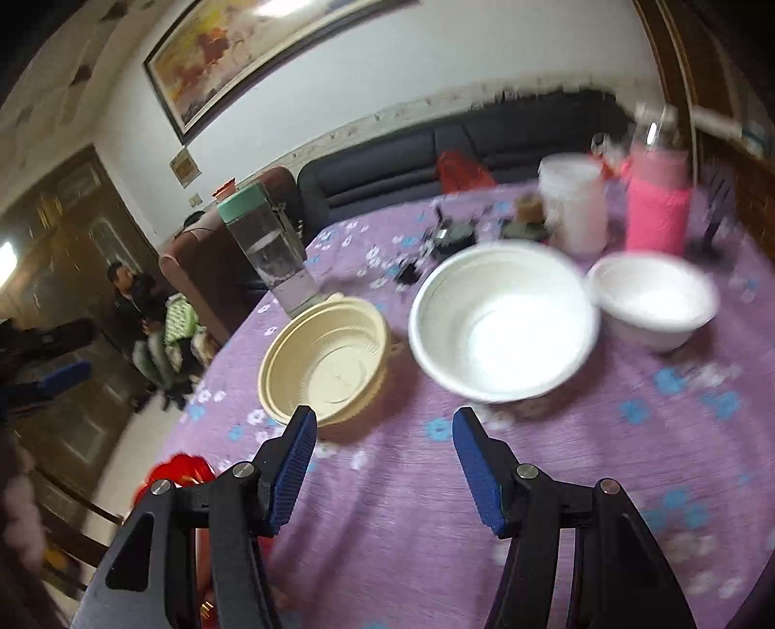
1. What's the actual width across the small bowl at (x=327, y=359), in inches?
The physical width of the small bowl at (x=327, y=359) comes out to 5.5 in.
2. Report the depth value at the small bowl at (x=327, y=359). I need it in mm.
The small bowl at (x=327, y=359) appears at a camera distance of 332 mm.
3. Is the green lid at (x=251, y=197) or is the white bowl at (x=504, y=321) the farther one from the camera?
Between the green lid at (x=251, y=197) and the white bowl at (x=504, y=321), the greater distance from the camera belongs to the green lid.
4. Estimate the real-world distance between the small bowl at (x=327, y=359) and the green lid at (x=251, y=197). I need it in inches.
The vector from the small bowl at (x=327, y=359) to the green lid at (x=251, y=197) has a length of 9.0 in.
